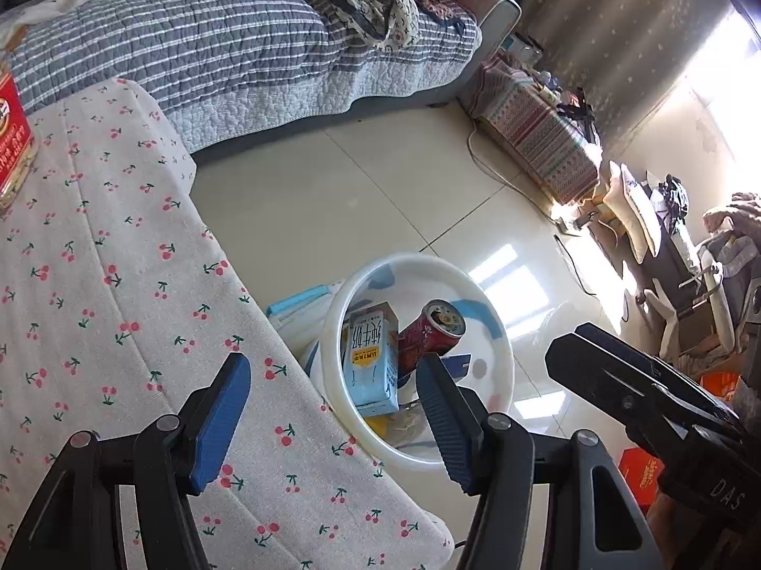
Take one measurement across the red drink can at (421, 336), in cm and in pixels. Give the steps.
Physical size ≈ 4.3 cm
Edges: (409, 325), (442, 355)
Apparent size = √((442 - 409)² + (355 - 325)²) = 45 px
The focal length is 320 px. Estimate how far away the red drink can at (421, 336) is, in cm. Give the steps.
Depth = focal length · physical size / apparent size = 320 · 4.3 / 45 = 30.6 cm
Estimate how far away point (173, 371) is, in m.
0.171
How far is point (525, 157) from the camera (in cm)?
101.1
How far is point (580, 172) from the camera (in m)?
0.873
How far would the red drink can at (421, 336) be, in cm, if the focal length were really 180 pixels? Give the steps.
Depth = focal length · physical size / apparent size = 180 · 4.3 / 45 = 17.2 cm
